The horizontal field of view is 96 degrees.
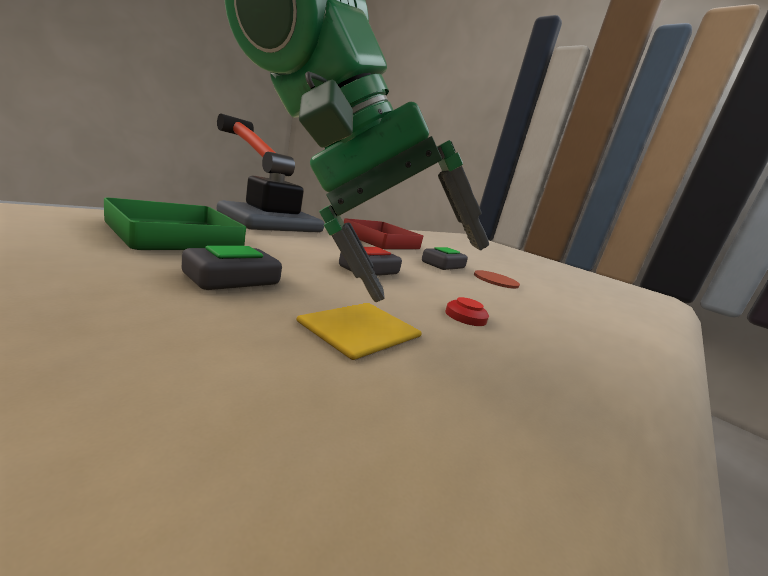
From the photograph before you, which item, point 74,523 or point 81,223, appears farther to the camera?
point 81,223

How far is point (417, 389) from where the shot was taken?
0.855 ft

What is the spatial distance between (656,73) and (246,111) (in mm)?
3748

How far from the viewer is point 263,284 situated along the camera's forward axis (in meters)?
0.385

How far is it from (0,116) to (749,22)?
15.002ft

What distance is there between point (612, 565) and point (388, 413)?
0.433 ft

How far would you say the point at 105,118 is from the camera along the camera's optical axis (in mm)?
3054

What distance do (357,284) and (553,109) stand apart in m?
1.960

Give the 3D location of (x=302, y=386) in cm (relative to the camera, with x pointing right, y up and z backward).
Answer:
(-5.5, -6.7, -23.3)

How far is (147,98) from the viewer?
3.211 meters

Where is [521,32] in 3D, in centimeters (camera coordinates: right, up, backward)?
(96.8, 179.9, -242.4)

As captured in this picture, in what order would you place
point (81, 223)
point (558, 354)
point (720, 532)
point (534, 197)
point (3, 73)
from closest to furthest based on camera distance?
point (720, 532) → point (558, 354) → point (81, 223) → point (534, 197) → point (3, 73)

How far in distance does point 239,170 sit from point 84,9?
1.695 m

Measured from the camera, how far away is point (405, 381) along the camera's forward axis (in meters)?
0.267

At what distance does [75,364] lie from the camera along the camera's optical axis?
206mm

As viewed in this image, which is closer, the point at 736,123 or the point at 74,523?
the point at 74,523

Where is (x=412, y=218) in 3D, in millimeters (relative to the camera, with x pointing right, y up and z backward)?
(264, 643, -3187)

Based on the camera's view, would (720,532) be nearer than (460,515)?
No

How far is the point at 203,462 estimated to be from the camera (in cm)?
16.3

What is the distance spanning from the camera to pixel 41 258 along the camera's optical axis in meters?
0.331

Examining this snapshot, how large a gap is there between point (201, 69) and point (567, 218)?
145.04 inches

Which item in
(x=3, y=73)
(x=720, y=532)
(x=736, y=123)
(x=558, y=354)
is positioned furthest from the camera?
(x=3, y=73)

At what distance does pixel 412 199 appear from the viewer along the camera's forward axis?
10.395 feet
